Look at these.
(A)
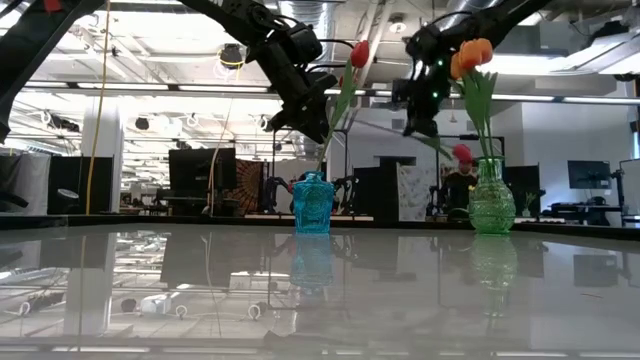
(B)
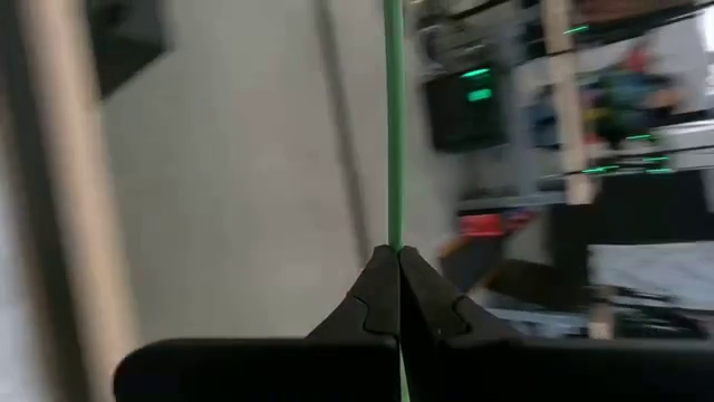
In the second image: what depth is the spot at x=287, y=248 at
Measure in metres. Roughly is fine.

1.35 m

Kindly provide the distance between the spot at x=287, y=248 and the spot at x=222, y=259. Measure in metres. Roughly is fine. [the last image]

0.27 m

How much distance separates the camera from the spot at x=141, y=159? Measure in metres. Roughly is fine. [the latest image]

0.98 m

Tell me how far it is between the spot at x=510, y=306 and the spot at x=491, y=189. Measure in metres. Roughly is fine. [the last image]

1.04 m

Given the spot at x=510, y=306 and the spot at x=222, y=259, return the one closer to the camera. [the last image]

the spot at x=222, y=259

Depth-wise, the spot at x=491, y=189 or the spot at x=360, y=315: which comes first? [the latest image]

the spot at x=360, y=315

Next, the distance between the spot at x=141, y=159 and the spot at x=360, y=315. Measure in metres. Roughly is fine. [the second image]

1.11 m

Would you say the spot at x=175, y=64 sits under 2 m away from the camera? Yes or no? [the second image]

yes

